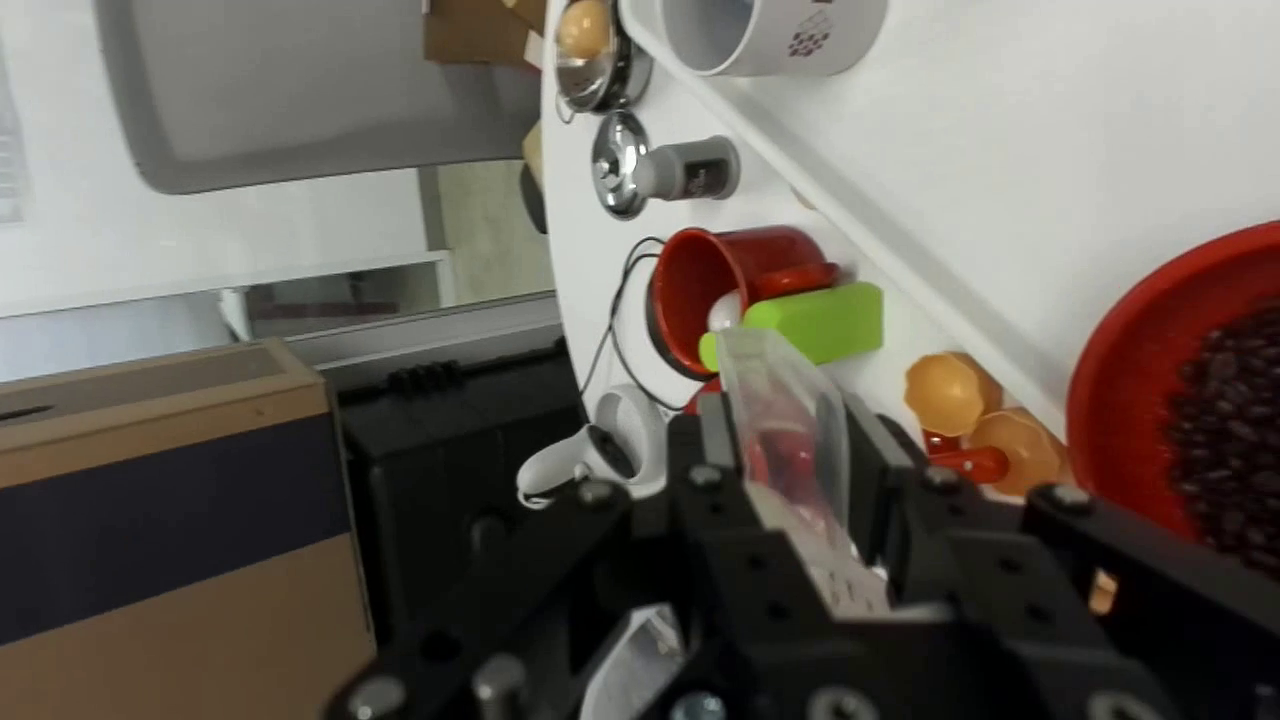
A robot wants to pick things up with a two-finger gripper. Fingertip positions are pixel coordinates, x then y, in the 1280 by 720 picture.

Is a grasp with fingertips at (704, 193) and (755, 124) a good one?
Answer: No

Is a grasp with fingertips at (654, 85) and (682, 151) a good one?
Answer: No

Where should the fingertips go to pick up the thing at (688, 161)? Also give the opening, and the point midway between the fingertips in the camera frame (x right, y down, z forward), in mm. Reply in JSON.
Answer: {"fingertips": [[677, 130], [683, 214]], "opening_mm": 57, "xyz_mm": [29, -130, 509]}

